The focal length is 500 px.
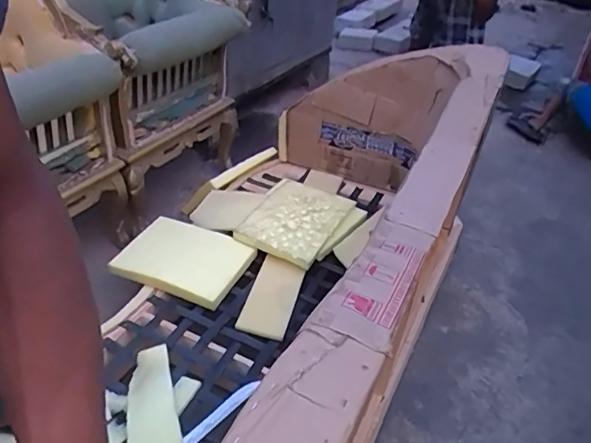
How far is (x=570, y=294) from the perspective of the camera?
1.660 metres

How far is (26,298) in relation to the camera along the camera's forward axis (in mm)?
326

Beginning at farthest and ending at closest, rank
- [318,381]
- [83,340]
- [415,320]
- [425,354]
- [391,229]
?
[425,354]
[415,320]
[391,229]
[318,381]
[83,340]

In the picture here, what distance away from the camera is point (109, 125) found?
149.1cm

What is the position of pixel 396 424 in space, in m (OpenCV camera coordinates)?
(0.260, 0.527, 1.305)

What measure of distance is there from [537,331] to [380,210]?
0.607m

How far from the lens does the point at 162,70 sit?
164.9 centimetres

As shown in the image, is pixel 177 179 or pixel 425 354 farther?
pixel 177 179

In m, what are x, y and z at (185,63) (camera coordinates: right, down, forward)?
(-0.371, -0.531, 1.697)

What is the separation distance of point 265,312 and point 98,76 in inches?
30.34

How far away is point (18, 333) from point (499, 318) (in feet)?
5.003

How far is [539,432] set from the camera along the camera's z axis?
1.321 metres

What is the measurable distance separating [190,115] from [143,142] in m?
0.240

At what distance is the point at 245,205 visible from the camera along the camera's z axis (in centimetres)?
162.7

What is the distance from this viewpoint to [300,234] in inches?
58.54

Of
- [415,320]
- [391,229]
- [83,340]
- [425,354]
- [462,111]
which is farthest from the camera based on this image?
[425,354]

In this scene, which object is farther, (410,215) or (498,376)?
(498,376)

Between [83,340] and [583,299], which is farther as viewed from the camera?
[583,299]

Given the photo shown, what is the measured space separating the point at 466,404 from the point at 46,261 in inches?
50.56

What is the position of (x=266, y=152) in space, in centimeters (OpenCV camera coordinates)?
(-11.1, -26.5, 193.4)

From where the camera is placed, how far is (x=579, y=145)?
7.891ft

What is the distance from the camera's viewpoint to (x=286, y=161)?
1.891m

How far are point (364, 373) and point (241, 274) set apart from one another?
0.892m
